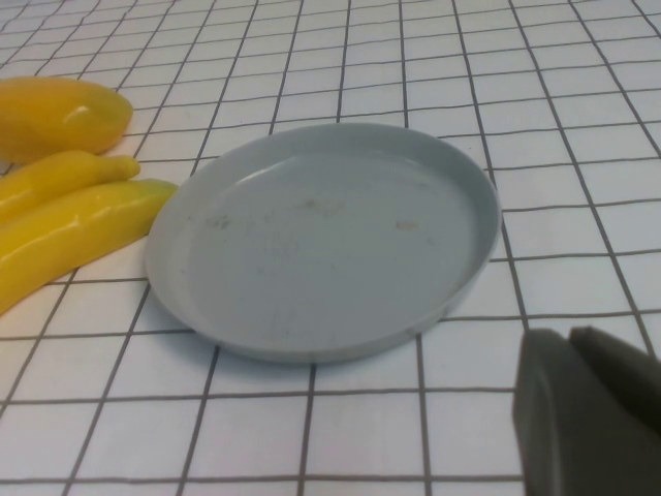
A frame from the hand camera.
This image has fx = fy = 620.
how far is the point at (74,367) from the point at (501,315) in real life
Roughly is fine. Answer in a sentence. Answer: That's roughly 20 cm.
what depth is the point at (74,367) at
Roughly is fine. Tell me briefly. Answer: About 30 cm.
In terms of depth, which comes first from the camera: the point at (440,338) or the point at (457,25)? Answer in a sentence. Answer: Pretty sure it's the point at (440,338).
I'd like the distance from the camera to the point at (248,395). Roughly is fine. Tell me briefly. Answer: 27 cm, roughly.
